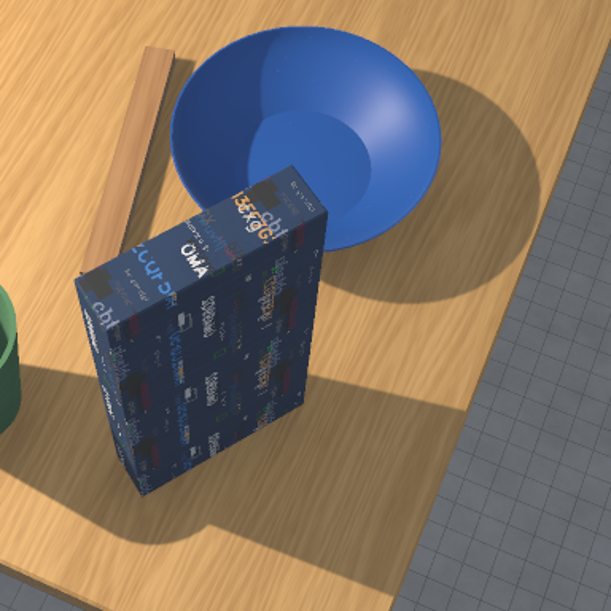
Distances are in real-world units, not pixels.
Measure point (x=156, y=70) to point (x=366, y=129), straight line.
Roughly 6in.
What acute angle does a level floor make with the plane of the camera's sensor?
Roughly 27°.
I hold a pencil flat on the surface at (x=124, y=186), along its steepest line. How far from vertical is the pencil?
Roughly 90°.
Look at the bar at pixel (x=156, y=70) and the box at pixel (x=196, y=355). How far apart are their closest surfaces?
Roughly 4in.
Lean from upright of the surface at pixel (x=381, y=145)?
Roughly 56°.
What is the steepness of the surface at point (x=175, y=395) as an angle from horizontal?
Roughly 90°.
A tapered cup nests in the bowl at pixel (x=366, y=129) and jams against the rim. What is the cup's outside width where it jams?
Roughly 7in.
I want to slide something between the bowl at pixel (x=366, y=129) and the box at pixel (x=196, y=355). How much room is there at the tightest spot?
Roughly 2in.
